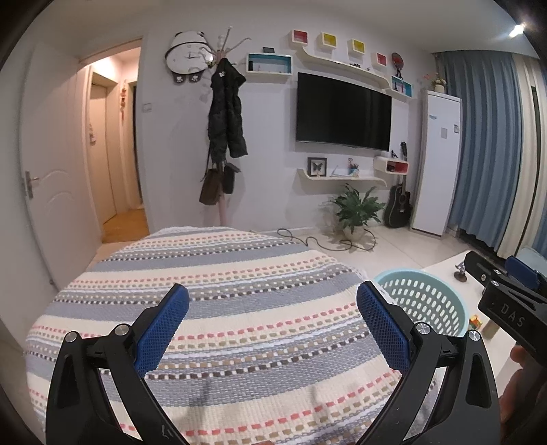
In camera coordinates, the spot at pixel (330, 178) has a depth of 1814mm.
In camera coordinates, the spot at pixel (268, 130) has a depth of 1627mm.
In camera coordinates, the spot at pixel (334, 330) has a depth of 242mm.
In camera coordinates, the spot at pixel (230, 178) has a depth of 1458mm.
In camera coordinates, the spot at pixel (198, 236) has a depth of 445mm.
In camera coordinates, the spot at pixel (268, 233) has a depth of 1988mm.
